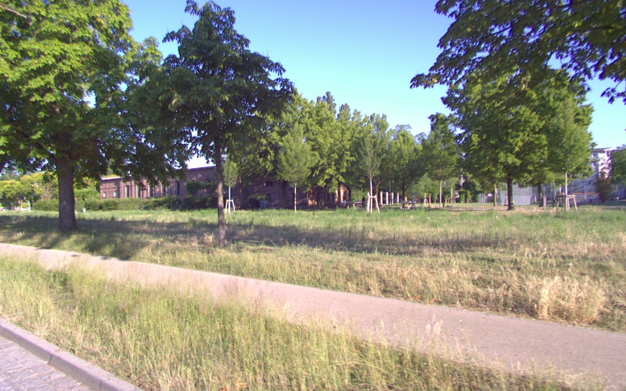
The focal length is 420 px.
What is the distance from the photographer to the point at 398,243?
32.9 feet

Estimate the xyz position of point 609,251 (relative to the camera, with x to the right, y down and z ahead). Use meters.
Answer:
(4.87, 0.91, 7.45)

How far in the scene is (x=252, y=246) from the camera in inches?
361

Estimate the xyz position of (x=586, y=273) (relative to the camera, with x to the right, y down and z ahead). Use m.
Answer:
(3.37, 0.94, 5.57)

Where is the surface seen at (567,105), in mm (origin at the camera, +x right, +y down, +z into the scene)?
(13056, -4554, 23177)

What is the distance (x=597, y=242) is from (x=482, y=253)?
348 centimetres

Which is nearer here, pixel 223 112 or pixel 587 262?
pixel 587 262

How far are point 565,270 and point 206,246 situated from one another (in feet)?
23.1

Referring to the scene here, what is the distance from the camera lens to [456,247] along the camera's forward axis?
337 inches

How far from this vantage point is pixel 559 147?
22638 millimetres

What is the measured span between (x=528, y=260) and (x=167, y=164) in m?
14.8

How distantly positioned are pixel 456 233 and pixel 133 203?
2234 inches

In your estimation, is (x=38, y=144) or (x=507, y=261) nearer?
(x=507, y=261)

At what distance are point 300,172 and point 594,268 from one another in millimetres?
28585

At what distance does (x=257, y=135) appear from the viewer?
37.2 ft

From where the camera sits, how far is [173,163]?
18087 mm

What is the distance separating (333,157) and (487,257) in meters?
31.2

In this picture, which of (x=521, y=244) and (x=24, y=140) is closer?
(x=521, y=244)

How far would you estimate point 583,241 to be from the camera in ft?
29.9

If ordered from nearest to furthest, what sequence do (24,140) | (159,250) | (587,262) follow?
1. (587,262)
2. (159,250)
3. (24,140)

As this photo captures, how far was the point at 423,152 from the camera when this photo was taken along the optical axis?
41843mm

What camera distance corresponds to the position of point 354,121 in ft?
123

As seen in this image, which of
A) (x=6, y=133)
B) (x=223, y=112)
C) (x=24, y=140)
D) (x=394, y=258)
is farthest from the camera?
(x=24, y=140)
